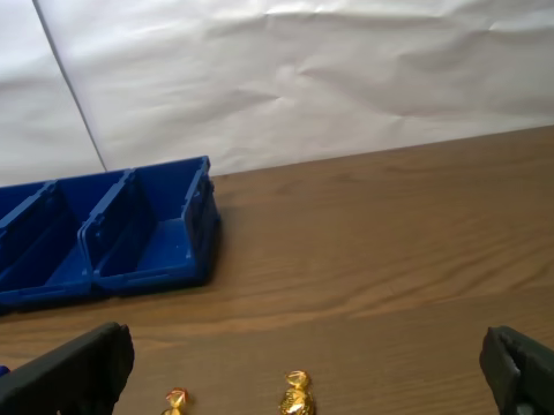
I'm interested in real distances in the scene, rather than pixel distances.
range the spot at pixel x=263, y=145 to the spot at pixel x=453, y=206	30.0 cm
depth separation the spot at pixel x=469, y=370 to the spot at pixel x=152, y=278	12.0 cm
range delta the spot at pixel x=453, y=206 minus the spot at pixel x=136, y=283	6.0 cm
